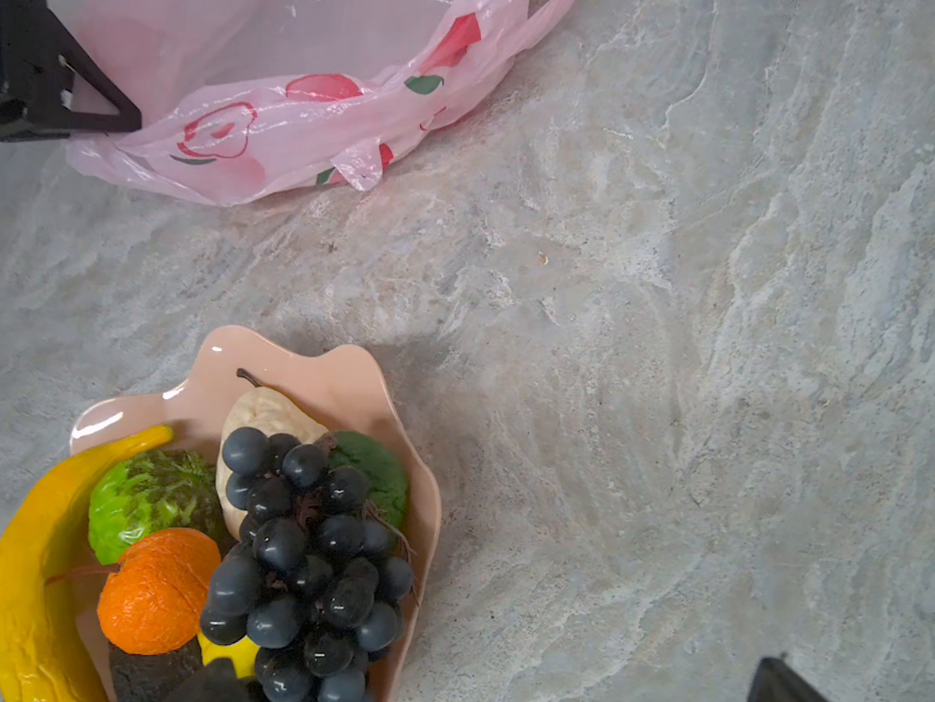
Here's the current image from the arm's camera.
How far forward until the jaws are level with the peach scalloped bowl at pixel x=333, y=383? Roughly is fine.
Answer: 21 centimetres
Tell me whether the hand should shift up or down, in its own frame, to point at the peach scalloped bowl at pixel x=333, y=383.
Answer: Down
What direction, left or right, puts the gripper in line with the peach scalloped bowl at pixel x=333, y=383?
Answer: Left
